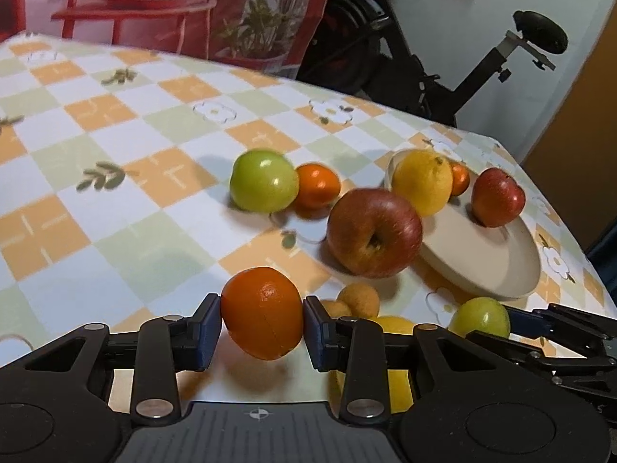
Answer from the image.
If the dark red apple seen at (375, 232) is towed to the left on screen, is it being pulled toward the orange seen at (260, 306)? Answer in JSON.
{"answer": "yes"}
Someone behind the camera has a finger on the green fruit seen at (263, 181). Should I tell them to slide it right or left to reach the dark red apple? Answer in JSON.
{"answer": "right"}
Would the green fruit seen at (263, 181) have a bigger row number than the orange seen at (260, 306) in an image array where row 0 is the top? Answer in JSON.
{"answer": "no"}
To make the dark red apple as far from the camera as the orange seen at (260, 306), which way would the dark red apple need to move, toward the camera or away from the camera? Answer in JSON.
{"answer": "toward the camera"}
